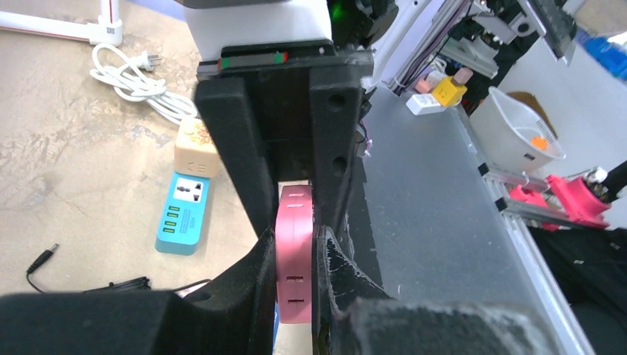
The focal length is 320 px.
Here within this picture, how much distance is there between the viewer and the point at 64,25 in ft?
1.66

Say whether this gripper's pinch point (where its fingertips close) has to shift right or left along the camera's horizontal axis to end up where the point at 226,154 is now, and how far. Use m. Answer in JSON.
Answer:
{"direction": "left", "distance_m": 0.034}

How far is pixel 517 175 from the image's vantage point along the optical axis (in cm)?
88.3

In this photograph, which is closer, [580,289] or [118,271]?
[118,271]

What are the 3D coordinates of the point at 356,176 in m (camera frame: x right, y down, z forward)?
(0.073, -0.008, 0.626)

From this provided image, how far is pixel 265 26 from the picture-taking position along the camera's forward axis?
0.13 metres

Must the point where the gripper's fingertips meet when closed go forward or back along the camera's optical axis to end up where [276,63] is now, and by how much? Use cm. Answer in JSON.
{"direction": "back", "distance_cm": 1.9}

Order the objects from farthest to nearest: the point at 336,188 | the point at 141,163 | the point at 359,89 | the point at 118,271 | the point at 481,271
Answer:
1. the point at 481,271
2. the point at 141,163
3. the point at 118,271
4. the point at 336,188
5. the point at 359,89

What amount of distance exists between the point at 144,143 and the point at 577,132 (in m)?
2.74

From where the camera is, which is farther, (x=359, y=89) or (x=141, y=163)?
(x=141, y=163)

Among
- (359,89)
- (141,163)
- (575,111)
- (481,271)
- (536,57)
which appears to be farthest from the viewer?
(536,57)

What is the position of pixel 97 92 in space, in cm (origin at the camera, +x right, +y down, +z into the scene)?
(-34.4, -13.7, 48.8)

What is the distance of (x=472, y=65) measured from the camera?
1.27 m

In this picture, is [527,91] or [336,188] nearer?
[336,188]

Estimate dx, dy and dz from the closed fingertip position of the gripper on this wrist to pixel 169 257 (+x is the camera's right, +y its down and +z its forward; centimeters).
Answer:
(-17.8, 7.2, 24.5)

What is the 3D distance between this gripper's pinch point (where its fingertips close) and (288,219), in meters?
0.01

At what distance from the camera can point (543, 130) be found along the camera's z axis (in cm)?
128.5

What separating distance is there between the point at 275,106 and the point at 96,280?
0.33 meters

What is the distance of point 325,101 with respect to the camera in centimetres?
12.7

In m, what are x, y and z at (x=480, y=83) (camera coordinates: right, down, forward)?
(0.670, -0.402, 1.307)

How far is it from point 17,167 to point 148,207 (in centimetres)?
15.1

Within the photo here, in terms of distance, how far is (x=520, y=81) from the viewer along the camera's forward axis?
8.688ft

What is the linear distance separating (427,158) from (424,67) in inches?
11.98

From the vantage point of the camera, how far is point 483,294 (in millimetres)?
587

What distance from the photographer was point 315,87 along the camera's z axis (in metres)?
0.12

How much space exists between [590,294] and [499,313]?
3.469 ft

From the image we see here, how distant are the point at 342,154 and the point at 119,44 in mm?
593
